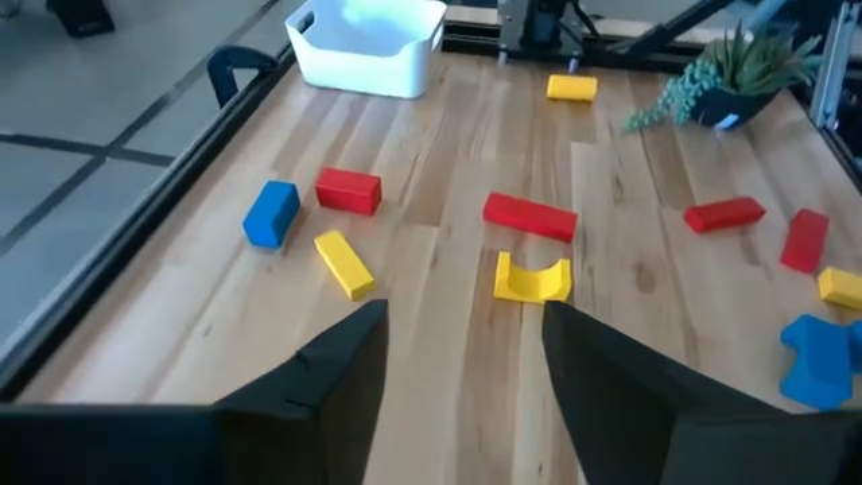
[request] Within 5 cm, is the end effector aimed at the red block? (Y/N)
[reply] N
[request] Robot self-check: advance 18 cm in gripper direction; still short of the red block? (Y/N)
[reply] Y
